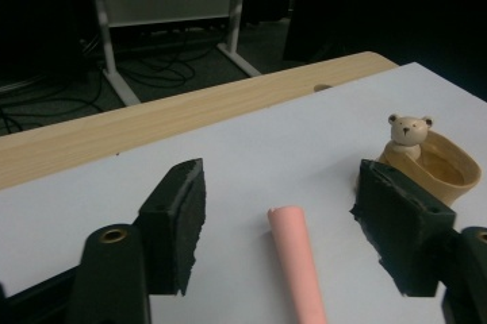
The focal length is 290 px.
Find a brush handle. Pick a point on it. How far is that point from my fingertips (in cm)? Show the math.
Where the fingertips would meet: at (280, 181), depth ≈ 11.4 cm
Brush handle: at (286, 218), depth ≈ 23.6 cm
Ahead = object depth - fingertip depth = 23.6 - 11.4 = 12.2 cm
Right of the fingertips ≈ 1.5 cm
Down from the fingertips ≈ 3.7 cm
Total distance = √(ahead² + right² + down²) = √(12.2² + 1.5² + 3.7²) = 12.8 cm
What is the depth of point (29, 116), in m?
1.251
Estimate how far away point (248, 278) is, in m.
0.232
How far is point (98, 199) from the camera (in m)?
0.257
